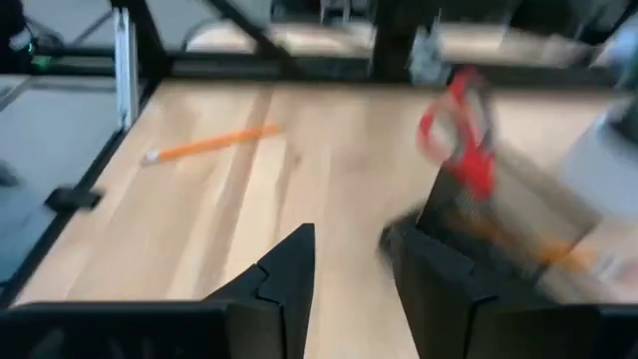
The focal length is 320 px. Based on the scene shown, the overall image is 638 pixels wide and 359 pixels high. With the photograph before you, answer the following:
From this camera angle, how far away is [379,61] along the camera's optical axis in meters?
0.458

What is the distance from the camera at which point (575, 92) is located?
1.498 ft

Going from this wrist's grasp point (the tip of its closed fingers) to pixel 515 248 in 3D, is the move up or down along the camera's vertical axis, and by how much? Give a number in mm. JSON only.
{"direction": "down", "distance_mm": 32}

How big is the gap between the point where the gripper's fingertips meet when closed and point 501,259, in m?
0.201

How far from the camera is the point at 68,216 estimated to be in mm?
350

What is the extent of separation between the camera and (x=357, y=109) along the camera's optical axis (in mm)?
450

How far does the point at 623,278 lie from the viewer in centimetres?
29.2

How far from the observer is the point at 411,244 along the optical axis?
0.087 m

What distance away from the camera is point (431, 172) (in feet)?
1.234

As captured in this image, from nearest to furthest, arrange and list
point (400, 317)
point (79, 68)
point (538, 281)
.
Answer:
1. point (538, 281)
2. point (400, 317)
3. point (79, 68)

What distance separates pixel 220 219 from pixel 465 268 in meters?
0.305

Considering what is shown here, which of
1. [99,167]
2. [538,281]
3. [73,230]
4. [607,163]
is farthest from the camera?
[99,167]

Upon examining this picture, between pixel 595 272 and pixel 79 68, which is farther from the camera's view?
pixel 79 68

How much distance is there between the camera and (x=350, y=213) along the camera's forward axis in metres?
0.344

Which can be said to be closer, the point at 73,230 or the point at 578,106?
the point at 73,230

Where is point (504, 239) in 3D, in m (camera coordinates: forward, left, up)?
(0.242, -0.139, -0.045)

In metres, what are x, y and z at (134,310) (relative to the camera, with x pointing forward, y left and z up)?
(0.035, 0.020, -0.014)

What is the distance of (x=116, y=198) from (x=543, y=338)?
0.415m

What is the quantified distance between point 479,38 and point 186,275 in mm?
561

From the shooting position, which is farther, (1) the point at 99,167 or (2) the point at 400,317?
(1) the point at 99,167

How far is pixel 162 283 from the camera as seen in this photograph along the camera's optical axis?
0.300m

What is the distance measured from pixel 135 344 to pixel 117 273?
1.086 feet

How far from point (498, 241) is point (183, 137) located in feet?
1.241

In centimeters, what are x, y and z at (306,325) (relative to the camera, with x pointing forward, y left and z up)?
(8.7, 0.4, -3.9)

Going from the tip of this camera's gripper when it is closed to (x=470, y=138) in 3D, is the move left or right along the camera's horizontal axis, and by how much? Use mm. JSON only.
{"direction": "right", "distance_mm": 100}

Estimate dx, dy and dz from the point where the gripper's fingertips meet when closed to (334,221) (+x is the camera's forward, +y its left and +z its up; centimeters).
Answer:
(22.9, -0.4, -2.5)

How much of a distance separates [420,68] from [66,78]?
1.826ft
